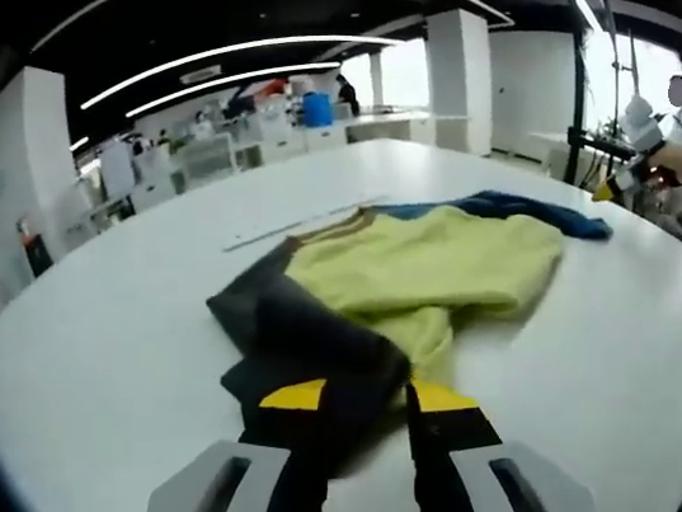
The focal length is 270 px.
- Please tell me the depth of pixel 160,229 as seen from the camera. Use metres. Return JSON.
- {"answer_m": 0.54}
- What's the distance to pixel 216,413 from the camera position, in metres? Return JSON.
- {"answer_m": 0.16}
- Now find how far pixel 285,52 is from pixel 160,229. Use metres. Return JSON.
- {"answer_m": 5.86}
